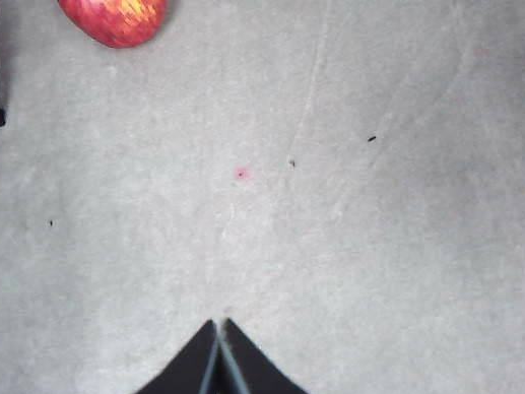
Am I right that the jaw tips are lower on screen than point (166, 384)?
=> no
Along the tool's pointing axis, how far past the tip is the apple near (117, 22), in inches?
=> 9.5
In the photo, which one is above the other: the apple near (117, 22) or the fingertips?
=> the apple near (117, 22)
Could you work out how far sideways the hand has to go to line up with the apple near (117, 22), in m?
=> left: 0.072
